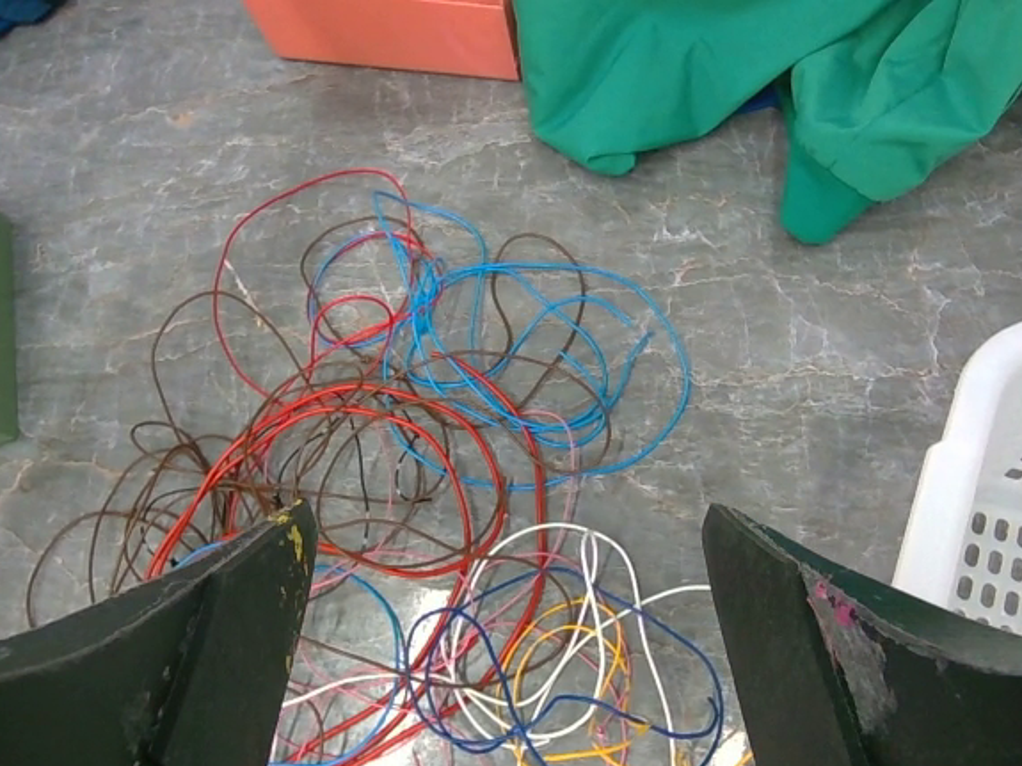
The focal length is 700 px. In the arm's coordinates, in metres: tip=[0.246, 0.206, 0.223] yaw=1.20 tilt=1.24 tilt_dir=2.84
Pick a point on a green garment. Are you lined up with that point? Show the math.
Green garment: at (752, 71)
Spot straight below the gripper: (592, 617)
Gap right in the image ~ 0.103 m
Gap up in the image ~ 0.281 m
Image right, in the arm's axes = (cos(yaw), sin(yaw)) = (cos(1.20), sin(1.20)) = (0.362, 0.932)
Image up, in the arm's axes = (-sin(yaw), cos(yaw)) = (-0.932, 0.362)
Move = gap right * image right + gap up * image up = 0.103 * (0.362, 0.932) + 0.281 * (-0.932, 0.362) = (-0.225, 0.198) m
New position = tip + move = (0.246, 0.206) + (-0.225, 0.198) = (0.021, 0.404) m
Distance to move = sqrt((-0.225)**2 + 0.198**2) = 0.300 m
Lined up (within 0.02 m)? 0.300 >= 0.02, so no
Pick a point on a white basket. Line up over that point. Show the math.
White basket: at (1001, 516)
Spot straight below the gripper: (592, 617)
Gap right in the image ~ 0.190 m
Gap up in the image ~ 0.041 m
Image right, in the arm's axes = (cos(yaw), sin(yaw)) = (cos(1.20), sin(1.20)) = (0.362, 0.932)
Image up, in the arm's axes = (-sin(yaw), cos(yaw)) = (-0.932, 0.362)
Move = gap right * image right + gap up * image up = 0.190 * (0.362, 0.932) + 0.041 * (-0.932, 0.362) = (0.031, 0.192) m
New position = tip + move = (0.246, 0.206) + (0.031, 0.192) = (0.277, 0.398) m
Distance to move = sqrt(0.031**2 + 0.192**2) = 0.194 m
Lined up already (within 0.02 m)? 0.194 >= 0.02, so no
